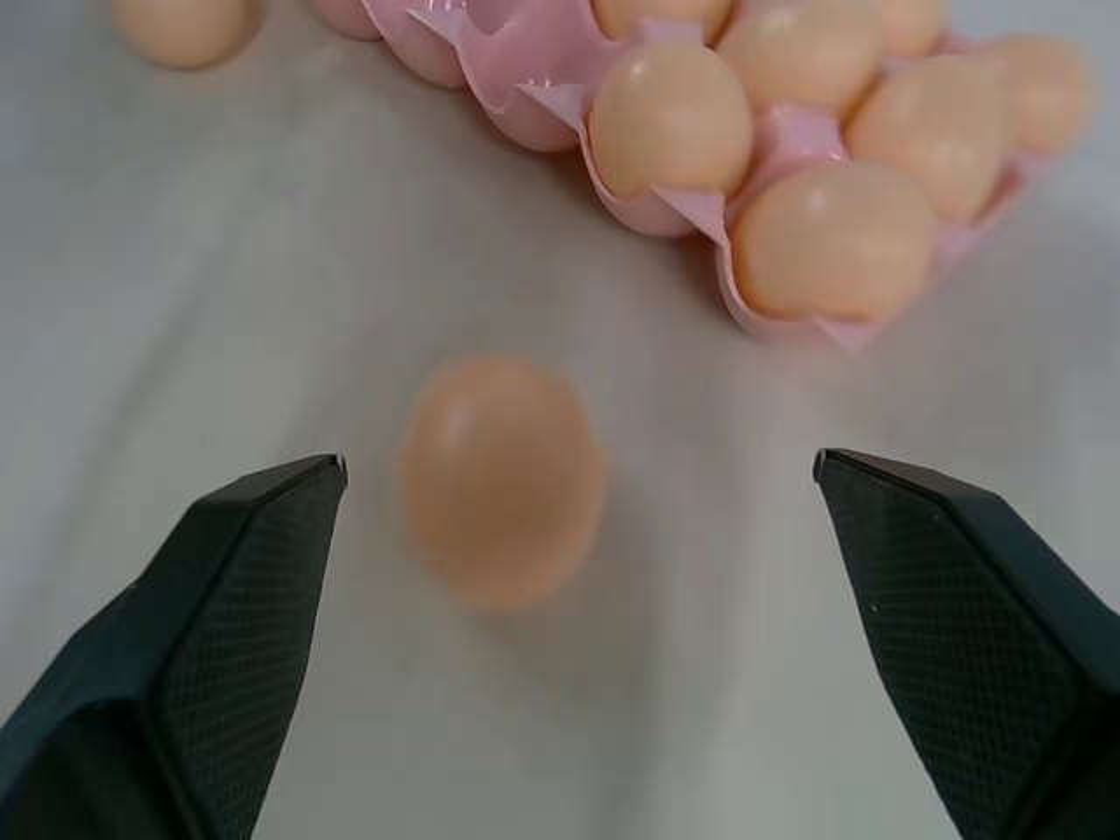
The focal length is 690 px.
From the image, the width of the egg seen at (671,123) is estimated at 1.5 inches.
